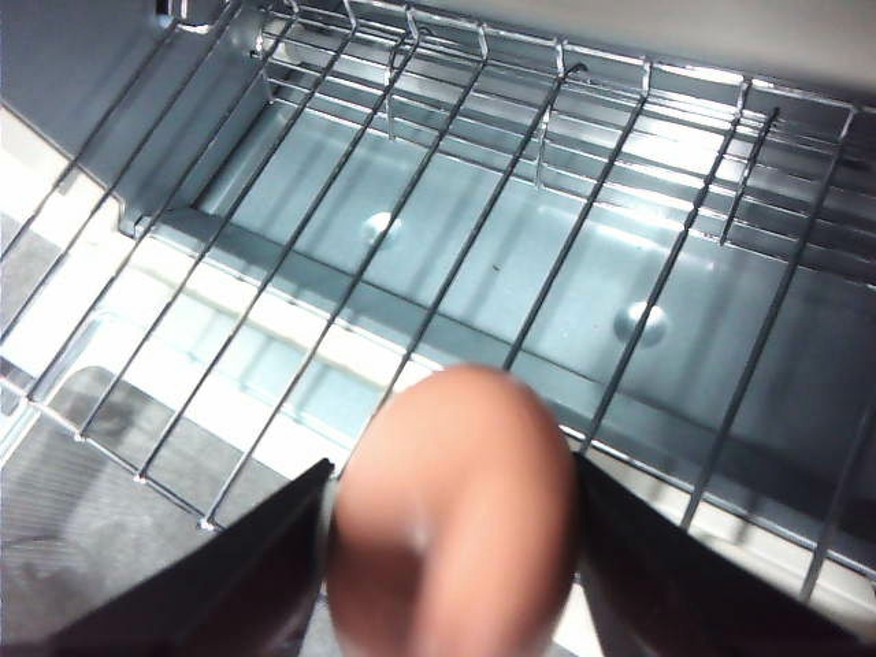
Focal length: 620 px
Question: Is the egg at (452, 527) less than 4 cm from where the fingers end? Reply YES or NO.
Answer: YES

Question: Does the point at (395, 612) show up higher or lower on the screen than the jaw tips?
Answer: lower

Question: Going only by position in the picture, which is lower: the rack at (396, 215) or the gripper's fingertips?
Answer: the gripper's fingertips

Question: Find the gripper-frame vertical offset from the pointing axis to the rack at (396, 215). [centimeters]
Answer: 3.0 up

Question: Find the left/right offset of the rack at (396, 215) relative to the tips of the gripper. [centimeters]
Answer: 1.9 to the left

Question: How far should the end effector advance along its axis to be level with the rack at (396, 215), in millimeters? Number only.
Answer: 115

